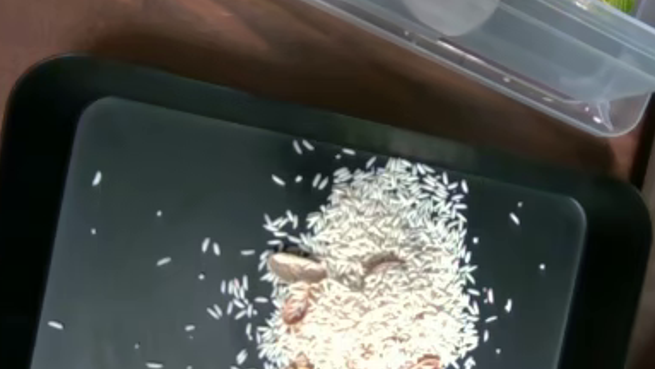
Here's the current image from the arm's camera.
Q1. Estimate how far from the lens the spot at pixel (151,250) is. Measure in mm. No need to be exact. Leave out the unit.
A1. 259

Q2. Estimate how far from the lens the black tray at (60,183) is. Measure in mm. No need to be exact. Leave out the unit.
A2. 257

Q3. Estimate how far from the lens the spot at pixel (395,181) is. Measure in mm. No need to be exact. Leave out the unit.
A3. 268

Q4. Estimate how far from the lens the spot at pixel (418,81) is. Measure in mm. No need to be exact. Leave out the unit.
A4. 272

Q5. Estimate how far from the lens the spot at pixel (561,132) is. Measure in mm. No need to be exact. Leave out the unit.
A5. 277

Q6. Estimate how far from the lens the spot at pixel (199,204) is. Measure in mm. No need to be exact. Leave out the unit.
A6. 261

